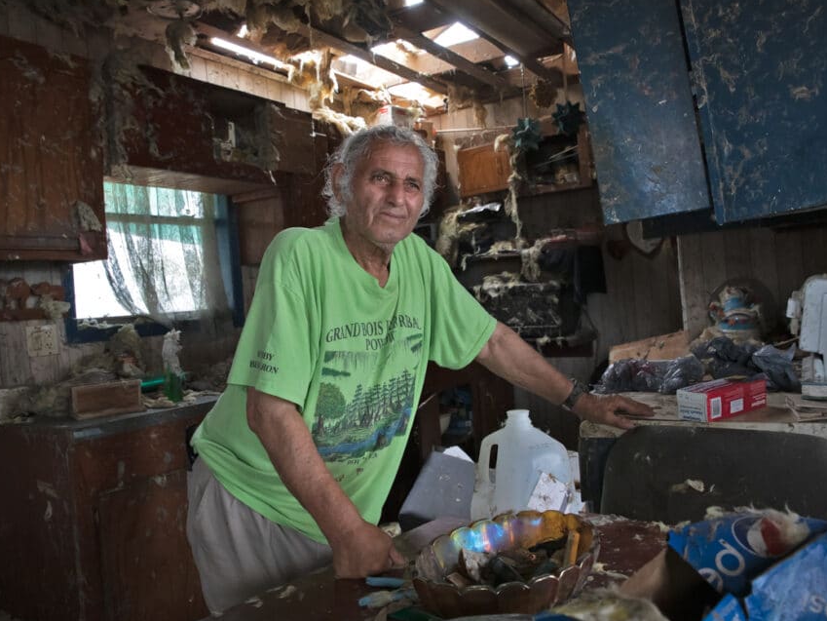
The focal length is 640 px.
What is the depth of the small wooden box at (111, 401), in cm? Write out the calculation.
Edges: (70, 403), (142, 394)
Actual span ≈ 33.4 cm
Span in the image = √((142 - 70)² + (403 - 394)²) = 73 px
Depth = focal length · actual span / span in the image = 640 · 33.4 / 73 = 292.8 cm
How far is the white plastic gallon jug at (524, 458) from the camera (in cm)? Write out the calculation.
Edges: (524, 409), (524, 510)
Actual span ≈ 28.8 cm
Span in the image = 510 - 409 = 101 px
Depth = focal length · actual span / span in the image = 640 · 28.8 / 101 = 182.5 cm
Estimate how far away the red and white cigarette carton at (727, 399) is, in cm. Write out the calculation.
Edges: (676, 408), (767, 389)
Actual span ≈ 30.0 cm
Span in the image = √((767 - 676)² + (408 - 389)²) = 93 px
Depth = focal length · actual span / span in the image = 640 · 30.0 / 93 = 206.5 cm
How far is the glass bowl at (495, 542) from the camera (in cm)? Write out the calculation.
Edges: (413, 567), (596, 559)
Actual span ≈ 28.6 cm
Span in the image = √((596 - 413)² + (567 - 559)²) = 183 px
Depth = focal length · actual span / span in the image = 640 · 28.6 / 183 = 100.0 cm
